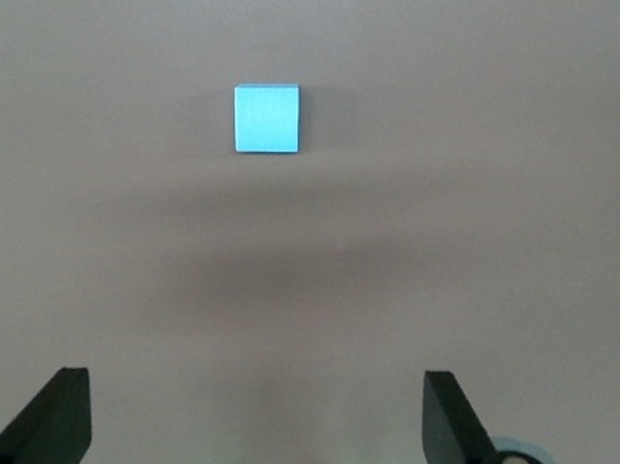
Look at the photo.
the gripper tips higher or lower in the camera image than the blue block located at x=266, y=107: lower
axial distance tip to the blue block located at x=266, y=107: 14.9 inches
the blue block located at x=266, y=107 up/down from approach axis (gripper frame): up 3.4 inches
